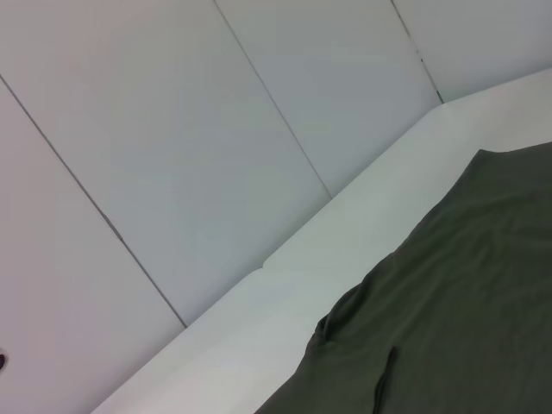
[request] Estimate the distance that separates point (166, 273) and the shirt at (457, 320). Round it.
[reply] About 53cm.
[request] So which is further, point (268, 375) or point (454, 345)?
[reply] Point (268, 375).
[request] Depth to point (75, 379), please. Round it.
[reply] About 79cm.
[request] How far into the scene is the shirt at (457, 320), counting from the camera? Round it.
[reply] About 47cm.
[request] does the camera sit more than 40cm from point (136, 80)
[reply] Yes.
[request] How far off is point (197, 176) from whoever took this picture? Round it.
[reply] About 91cm.
[request] Straight-line distance, point (268, 375) to point (454, 345)? Round it.
[reply] About 22cm.
